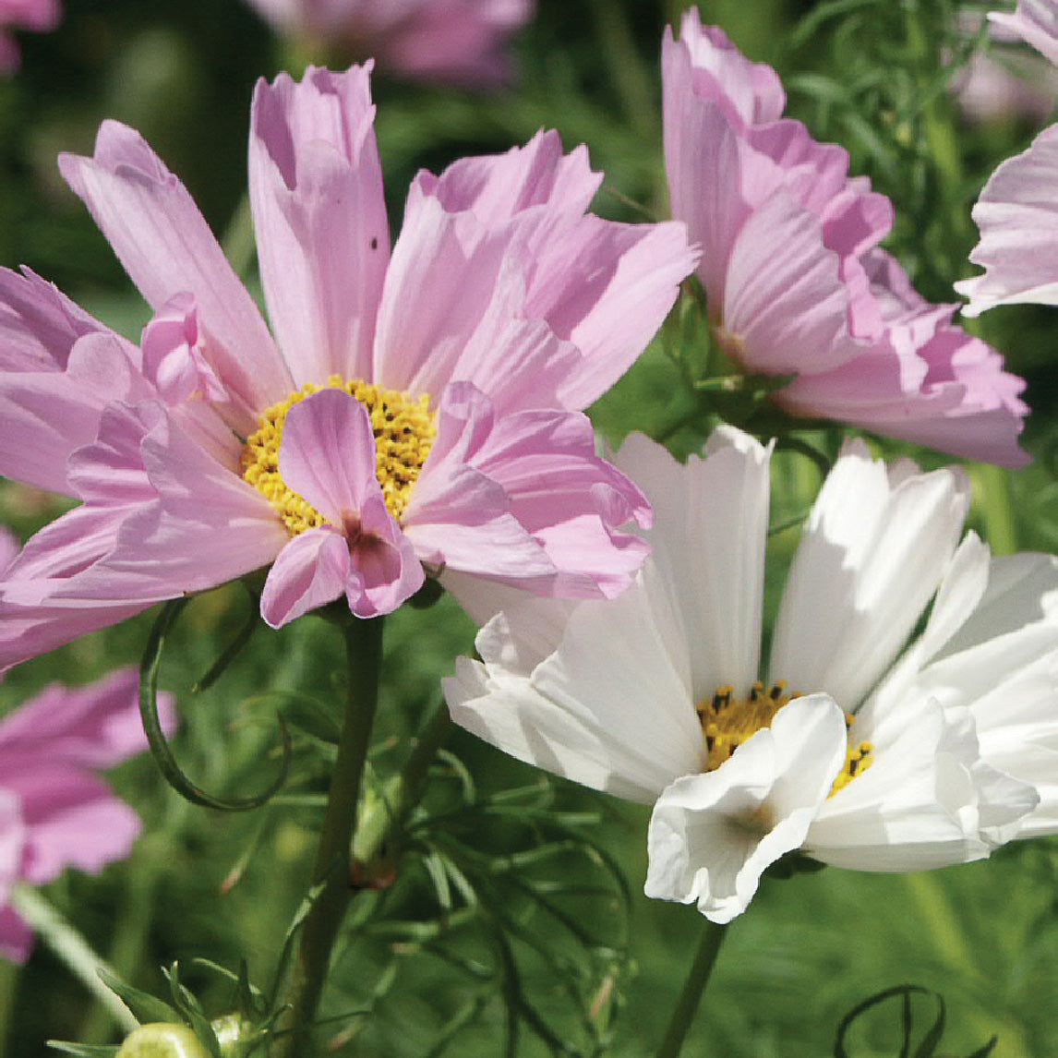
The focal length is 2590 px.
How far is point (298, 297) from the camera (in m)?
0.268
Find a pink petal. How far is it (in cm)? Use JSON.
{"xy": [319, 220], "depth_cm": 26.3}
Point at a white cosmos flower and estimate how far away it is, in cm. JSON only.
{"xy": [821, 695], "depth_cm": 23.8}
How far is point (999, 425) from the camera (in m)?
0.269
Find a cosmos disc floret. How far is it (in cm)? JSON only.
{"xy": [391, 449], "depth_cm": 26.4}
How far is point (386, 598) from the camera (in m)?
0.237
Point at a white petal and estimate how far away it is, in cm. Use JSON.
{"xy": [864, 573], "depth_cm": 26.6}
